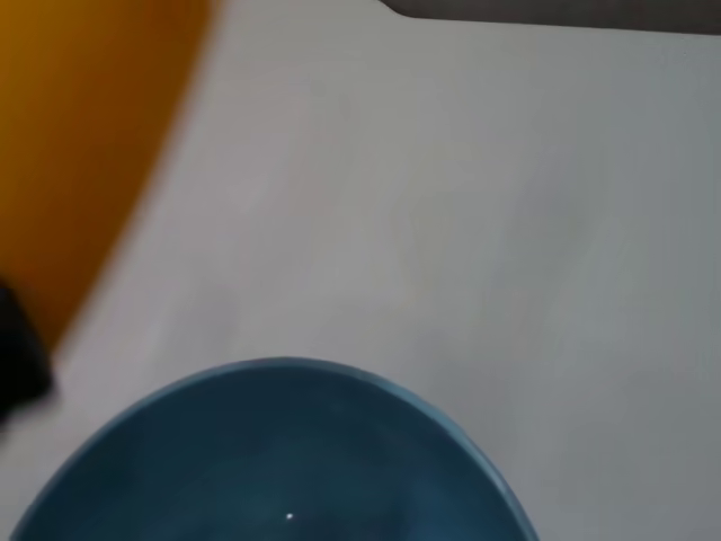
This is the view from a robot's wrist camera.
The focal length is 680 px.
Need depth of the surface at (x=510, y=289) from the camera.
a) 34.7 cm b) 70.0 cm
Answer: a
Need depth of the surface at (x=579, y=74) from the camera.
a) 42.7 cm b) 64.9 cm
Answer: a
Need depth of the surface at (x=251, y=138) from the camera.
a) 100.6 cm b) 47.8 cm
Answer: b
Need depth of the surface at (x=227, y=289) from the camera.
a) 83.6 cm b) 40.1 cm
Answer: b
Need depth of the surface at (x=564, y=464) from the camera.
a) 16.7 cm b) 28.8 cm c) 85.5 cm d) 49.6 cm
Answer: b
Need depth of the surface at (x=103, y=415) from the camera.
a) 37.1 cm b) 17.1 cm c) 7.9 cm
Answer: a
